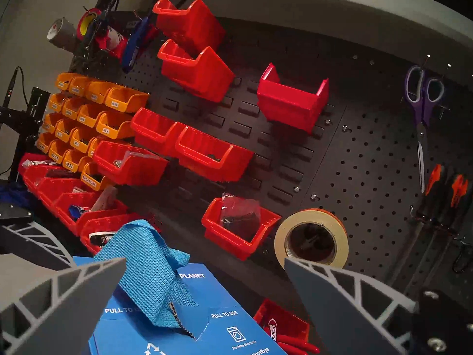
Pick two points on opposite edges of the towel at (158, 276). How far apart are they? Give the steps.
Real span ≈ 9.8 cm
Opposite edges: (116, 232), (186, 305)
Span in the image = √((186 − 116)² + (305 − 232)²) = 101 px
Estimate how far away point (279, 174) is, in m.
0.51
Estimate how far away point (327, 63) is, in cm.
46.4
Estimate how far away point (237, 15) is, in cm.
67.0
